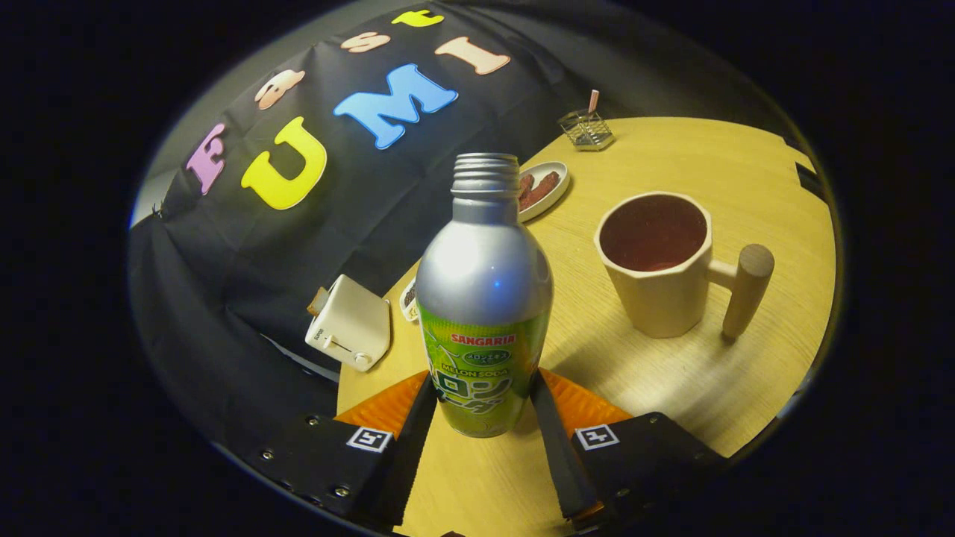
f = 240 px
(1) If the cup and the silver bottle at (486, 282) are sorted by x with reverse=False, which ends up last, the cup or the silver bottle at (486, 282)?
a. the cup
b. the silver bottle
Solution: a.
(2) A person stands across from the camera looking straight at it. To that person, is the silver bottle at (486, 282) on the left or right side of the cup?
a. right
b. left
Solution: a.
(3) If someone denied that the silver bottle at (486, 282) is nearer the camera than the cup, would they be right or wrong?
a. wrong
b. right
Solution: a.
